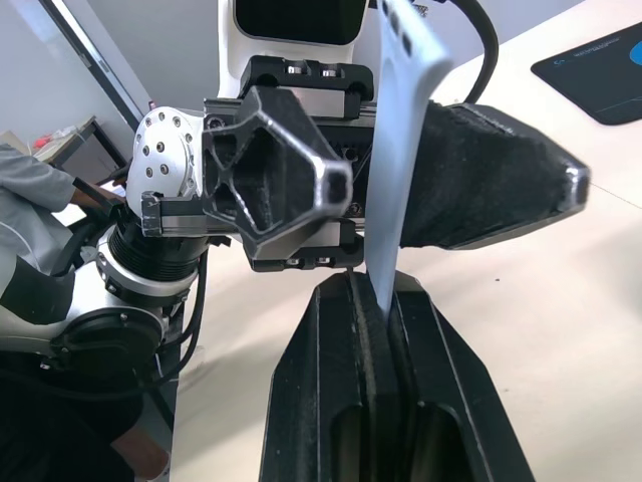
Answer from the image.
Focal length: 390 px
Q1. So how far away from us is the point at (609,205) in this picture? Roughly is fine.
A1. 12 inches.

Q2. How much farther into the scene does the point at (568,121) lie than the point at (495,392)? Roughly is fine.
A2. 14 inches.

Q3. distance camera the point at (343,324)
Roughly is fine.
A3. 3 inches.

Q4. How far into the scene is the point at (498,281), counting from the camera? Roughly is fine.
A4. 11 inches.

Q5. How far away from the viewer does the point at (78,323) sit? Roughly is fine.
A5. 10 inches.

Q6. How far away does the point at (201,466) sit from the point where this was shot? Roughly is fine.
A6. 11 inches.

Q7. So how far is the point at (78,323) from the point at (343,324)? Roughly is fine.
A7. 9 inches.

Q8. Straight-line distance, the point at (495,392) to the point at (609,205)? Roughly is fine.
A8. 12 inches.

